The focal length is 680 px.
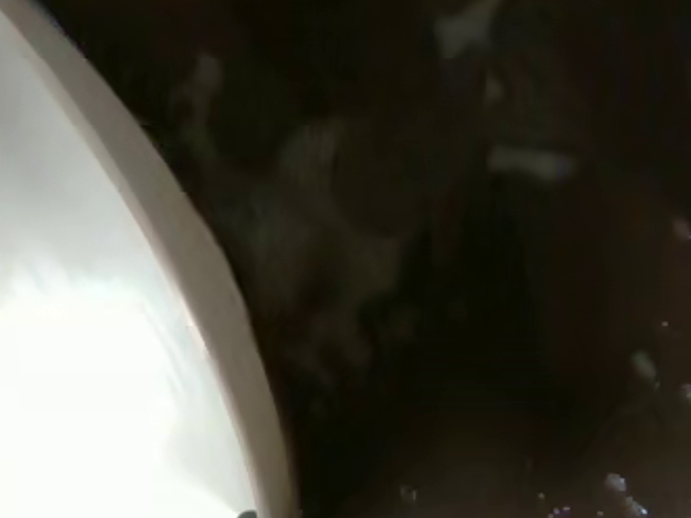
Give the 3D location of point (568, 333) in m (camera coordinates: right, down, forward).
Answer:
(0.025, 0.008, 0.078)

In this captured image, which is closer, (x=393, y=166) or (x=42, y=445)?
(x=393, y=166)

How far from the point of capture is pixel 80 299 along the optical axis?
0.334ft

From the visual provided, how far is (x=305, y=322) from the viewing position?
9.0 centimetres

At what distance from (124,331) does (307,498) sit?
0.037m

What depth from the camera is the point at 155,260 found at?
0.093 metres

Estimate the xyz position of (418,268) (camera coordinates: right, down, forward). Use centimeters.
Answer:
(0.9, 0.1, 8.2)

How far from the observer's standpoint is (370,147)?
8.0 centimetres

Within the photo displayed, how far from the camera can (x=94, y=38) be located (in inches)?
3.54

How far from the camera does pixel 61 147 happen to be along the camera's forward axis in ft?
0.305

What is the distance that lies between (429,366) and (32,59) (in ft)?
0.217

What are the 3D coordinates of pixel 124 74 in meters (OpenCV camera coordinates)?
(-0.030, -0.025, 0.090)

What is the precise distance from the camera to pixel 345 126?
0.265 feet

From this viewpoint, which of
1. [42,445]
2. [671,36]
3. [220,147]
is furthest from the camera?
[42,445]

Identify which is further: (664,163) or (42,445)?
(42,445)

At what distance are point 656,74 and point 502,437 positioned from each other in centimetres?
4.4

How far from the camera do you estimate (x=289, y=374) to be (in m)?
0.094

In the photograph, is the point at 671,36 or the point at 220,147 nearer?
the point at 671,36

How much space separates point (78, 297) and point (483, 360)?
0.061 m

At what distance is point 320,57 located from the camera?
0.262 feet

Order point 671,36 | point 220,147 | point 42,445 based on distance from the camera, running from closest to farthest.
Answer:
point 671,36 → point 220,147 → point 42,445
